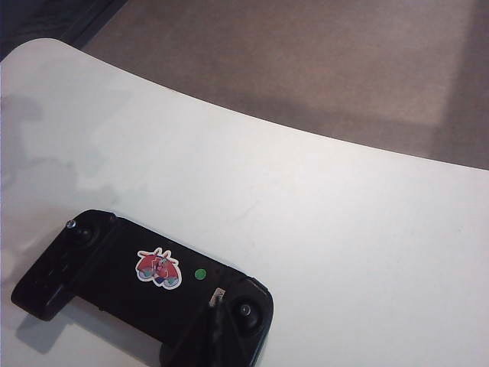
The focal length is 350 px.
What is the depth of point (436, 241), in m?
0.33
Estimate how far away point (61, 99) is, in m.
0.43
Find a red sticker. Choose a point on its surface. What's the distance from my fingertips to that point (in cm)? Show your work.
Where the fingertips would meet: pixel (216, 317), depth ≈ 9.6 cm
Red sticker: pixel (158, 268), depth ≈ 30.7 cm
Ahead = object depth - fingertip depth = 30.7 - 9.6 = 21.1 cm
Right of the fingertips ≈ -7.1 cm
Down from the fingertips ≈ 3.9 cm
Total distance = √(ahead² + right² + down²) = √(21.1² + (-7.1)² + 3.9²) = 22.6 cm
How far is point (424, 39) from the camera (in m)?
1.25
